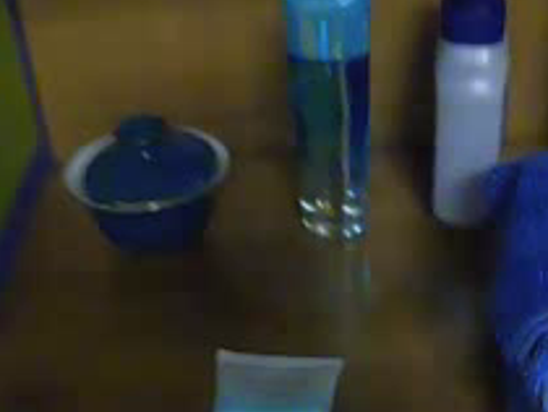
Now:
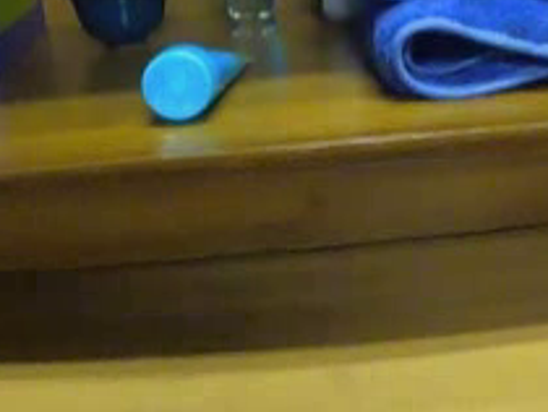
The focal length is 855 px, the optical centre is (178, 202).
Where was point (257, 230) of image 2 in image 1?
out of view
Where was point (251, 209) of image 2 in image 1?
out of view
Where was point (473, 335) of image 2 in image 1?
out of view
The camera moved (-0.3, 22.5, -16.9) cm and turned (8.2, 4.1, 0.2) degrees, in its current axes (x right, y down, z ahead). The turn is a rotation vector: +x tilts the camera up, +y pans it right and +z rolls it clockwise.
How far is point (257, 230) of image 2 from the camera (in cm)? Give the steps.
Match in image 1: out of view, so can't triangulate
Depth ≈ 50.2 cm
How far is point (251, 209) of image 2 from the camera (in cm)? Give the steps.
Match in image 1: out of view, so can't triangulate
Depth ≈ 49.6 cm
